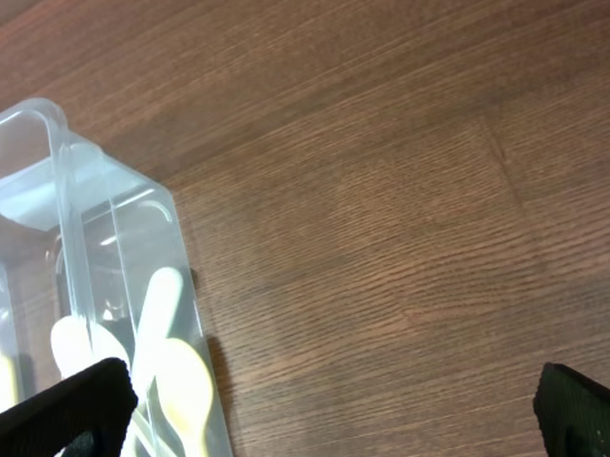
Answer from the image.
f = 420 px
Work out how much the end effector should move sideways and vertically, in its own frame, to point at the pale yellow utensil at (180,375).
Left by 8.7 cm and down by 10.3 cm.
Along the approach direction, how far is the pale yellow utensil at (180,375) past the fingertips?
Around 10.7 cm.
